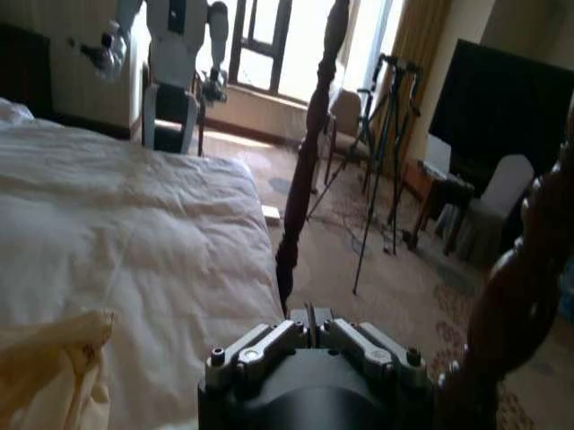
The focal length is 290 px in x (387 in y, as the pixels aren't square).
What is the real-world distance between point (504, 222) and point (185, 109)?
3391 mm

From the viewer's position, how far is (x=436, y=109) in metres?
3.76

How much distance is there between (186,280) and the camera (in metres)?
0.77

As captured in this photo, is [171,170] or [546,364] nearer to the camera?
[171,170]

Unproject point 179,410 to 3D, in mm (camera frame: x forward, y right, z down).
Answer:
(519, -199, 256)

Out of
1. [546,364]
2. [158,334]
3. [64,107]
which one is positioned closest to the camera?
[158,334]

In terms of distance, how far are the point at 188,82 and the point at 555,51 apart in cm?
461.0

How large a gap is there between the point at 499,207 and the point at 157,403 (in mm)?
3804

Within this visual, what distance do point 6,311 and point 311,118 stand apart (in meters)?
0.97

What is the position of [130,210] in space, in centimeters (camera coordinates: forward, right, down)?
(95.3, -52.7, -2.7)

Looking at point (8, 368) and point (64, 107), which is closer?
point (8, 368)

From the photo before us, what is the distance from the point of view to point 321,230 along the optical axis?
106.65 inches

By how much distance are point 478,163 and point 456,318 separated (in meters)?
2.00

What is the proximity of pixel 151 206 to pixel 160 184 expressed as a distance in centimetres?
16.4

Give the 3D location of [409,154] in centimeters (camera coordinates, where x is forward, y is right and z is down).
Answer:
(483.7, 197.7, -83.1)

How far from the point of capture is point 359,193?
384.3cm

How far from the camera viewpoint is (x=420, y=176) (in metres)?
3.10

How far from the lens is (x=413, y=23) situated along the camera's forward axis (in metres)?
4.37

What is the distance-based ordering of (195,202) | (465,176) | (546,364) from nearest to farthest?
(195,202)
(546,364)
(465,176)

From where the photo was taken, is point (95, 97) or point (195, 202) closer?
point (195, 202)

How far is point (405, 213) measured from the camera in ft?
12.18

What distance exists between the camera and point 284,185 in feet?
10.94

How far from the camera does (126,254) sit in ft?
2.56
